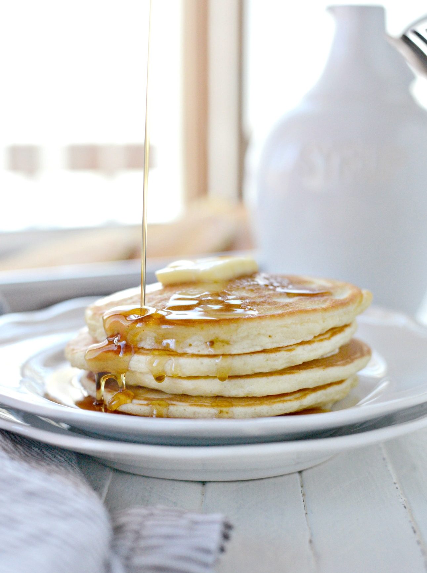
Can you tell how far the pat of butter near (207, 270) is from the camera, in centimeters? 34.9 cm
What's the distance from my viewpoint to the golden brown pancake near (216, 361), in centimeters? 30.8 cm
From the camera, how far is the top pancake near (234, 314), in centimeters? 31.5 cm
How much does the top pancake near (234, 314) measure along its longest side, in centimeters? 10.2 cm
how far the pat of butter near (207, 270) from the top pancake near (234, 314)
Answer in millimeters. 39 mm
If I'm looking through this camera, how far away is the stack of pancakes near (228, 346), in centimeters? 31.0 cm
